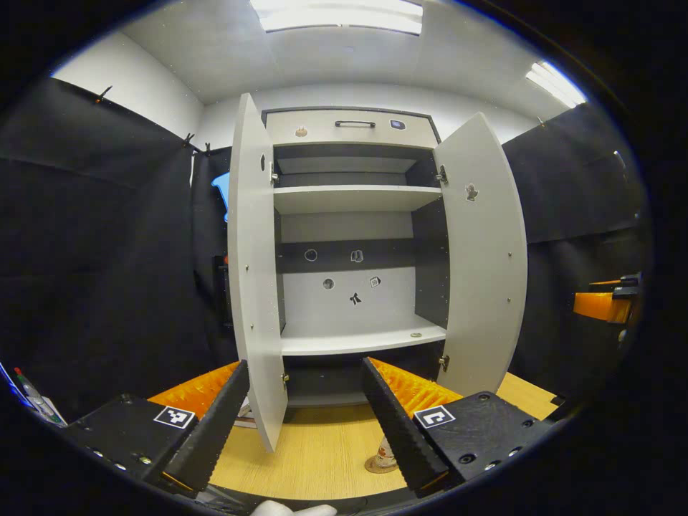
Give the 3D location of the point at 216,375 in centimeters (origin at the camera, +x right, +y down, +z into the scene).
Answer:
(-7.6, 8.4, 11.0)

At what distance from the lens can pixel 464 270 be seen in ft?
1.68

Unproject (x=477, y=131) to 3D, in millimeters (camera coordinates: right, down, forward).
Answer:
(317, -321, 378)

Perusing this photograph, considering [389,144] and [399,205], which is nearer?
[389,144]

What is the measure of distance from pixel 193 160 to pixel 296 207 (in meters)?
0.78

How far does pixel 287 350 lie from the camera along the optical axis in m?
0.50

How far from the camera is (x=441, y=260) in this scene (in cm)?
62.6

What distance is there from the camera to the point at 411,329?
640mm

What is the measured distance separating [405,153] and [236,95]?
1.72m

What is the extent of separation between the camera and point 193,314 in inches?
33.96

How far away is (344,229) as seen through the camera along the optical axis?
777 mm

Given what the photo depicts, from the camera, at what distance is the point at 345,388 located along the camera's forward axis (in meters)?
0.60

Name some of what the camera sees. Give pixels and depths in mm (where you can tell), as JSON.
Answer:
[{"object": "table", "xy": [314, 452]}, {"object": "coaster", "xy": [380, 466]}, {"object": "open cabinet", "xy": [350, 129], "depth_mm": 525}]

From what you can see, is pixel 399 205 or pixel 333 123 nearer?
pixel 333 123

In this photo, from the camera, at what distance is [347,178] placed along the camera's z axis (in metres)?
0.77

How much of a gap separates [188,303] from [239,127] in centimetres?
91.2

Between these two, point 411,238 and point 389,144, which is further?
point 411,238

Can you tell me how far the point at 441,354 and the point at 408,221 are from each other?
52.0 centimetres
